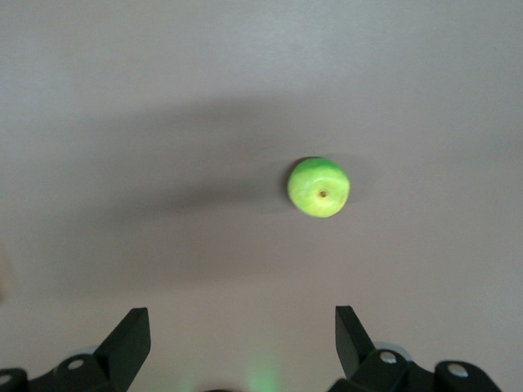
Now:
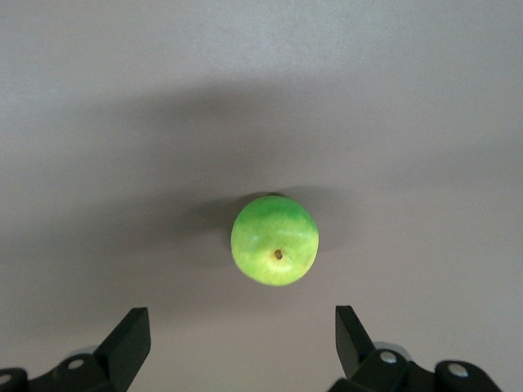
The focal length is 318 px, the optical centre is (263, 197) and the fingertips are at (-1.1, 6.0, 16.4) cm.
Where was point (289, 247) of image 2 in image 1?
[331, 189]
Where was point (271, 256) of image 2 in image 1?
[318, 194]
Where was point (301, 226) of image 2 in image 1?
[339, 175]
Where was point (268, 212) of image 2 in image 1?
[316, 165]
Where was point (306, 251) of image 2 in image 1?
[342, 192]
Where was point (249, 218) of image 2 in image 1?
[303, 169]
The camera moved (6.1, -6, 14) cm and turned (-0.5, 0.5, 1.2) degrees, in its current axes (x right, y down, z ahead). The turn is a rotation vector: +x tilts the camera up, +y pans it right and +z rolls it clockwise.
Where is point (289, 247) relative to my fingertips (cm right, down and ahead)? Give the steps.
Match in image 1: (331, 189)
Lens distortion: small
With the camera's turn undone = (331, 189) rotated by (0.5, -0.5, -1.2) degrees = (328, 185)
Disparity in y = 185 - 247 = -62 px
Pixels from centre = 185 - 197 = -12 px
Depth = (focal length * move down - pixels from centre * move ahead) / disparity = (318 * (-6) - (-12) * 14) / (-62) = (-1908 - (-168)) / (-62) = -1740 / (-62) = 28.1 cm
Right of the camera = (x - centre x) * depth / focal length = (289 - 263) * 28.1 / 318 = 2.3 cm
Down from the camera = (y - centre y) * depth / focal length = (247 - 197) * 28.1 / 318 = 4.4 cm
Offset = (right, down, depth) - fingertips = (2.3, 4.4, 28.1) - (-1.1, 6.0, 16.4) = (3.4, -1.6, 11.7) cm
Would closing now pinch that exact spot? no
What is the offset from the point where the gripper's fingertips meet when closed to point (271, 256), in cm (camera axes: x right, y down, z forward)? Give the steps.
Match in image 1: (318, 194)
Lens distortion: small
With the camera's turn undone = (318, 194) rotated by (0.5, -0.5, -1.2) degrees = (315, 190)
Disparity in y = 190 - 256 = -66 px
Pixels from centre = 190 - 197 = -7 px
Depth = (focal length * move down - pixels from centre * move ahead) / disparity = (318 * (-6) - (-7) * 14) / (-66) = (-1908 - (-98)) / (-66) = -1810 / (-66) = 27.4 cm
Right of the camera = (x - centre x) * depth / focal length = (271 - 263) * 27.4 / 318 = 0.7 cm
Down from the camera = (y - centre y) * depth / focal length = (256 - 197) * 27.4 / 318 = 5.1 cm
Offset = (right, down, depth) - fingertips = (0.7, 5.1, 27.4) - (-1.1, 6.0, 16.4) = (1.8, -0.9, 11.0) cm
Would closing now pinch that exact spot? no
